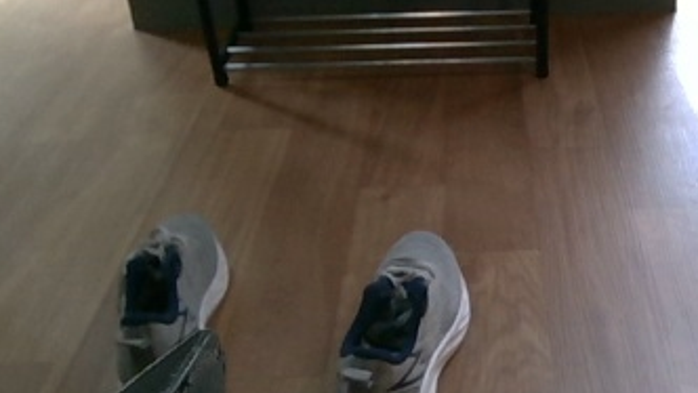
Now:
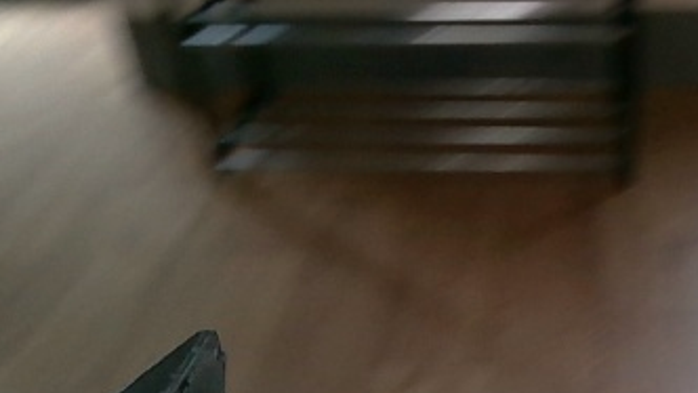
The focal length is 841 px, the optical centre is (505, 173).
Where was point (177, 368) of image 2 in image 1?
on the gripper
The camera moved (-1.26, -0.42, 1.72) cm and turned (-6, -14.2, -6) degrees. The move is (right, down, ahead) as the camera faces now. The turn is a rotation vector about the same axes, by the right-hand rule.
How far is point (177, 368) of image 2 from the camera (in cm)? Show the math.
Same point in image 1: it moves with the camera, so can't triangulate
Depth: about 8.7 cm
